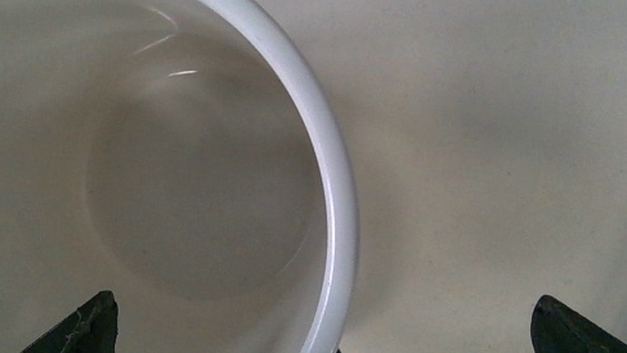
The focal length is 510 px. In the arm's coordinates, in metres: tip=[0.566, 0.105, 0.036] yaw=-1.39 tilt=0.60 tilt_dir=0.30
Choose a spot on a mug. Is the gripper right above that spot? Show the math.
Mug: at (95, 120)
Going straight down, the gripper lands at: (323, 309)
Gap right in the image: about -0.073 m
Gap up in the image: about 0.049 m
Image right, in the arm's axes = (cos(yaw), sin(yaw)) = (cos(-1.39), sin(-1.39)) = (0.180, -0.984)
Image up, in the arm's axes = (-sin(yaw), cos(yaw)) = (0.984, 0.180)
Move = gap right * image right + gap up * image up = -0.073 * (0.180, -0.984) + 0.049 * (0.984, 0.180) = (0.035, 0.081) m
Target = tip + move = (0.566, 0.105) + (0.035, 0.081) = (0.601, 0.186) m
Length of the move = sqrt(0.035^2 + 0.081^2) = 0.088 m
Lined up (within 0.02 m)? 0.088 >= 0.02, so no
